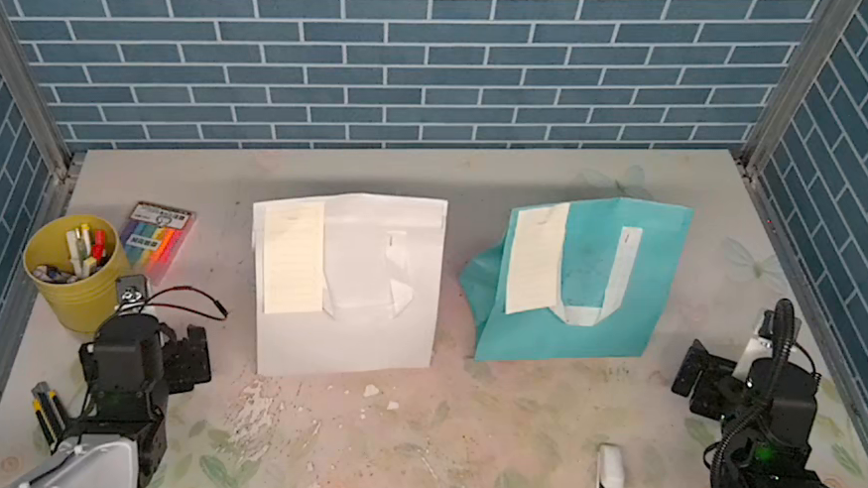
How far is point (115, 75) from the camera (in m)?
1.14
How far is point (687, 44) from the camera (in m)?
1.10
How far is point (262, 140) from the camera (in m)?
1.25
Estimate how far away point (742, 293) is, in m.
1.08
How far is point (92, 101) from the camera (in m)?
1.19
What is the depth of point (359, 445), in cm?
91.7
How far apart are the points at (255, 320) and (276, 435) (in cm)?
15.4
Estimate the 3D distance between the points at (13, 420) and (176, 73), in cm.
54.4
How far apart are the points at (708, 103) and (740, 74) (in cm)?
6.5
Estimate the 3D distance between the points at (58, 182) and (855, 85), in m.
1.25
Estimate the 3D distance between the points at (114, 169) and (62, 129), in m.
0.11
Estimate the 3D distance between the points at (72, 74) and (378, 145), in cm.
50.3
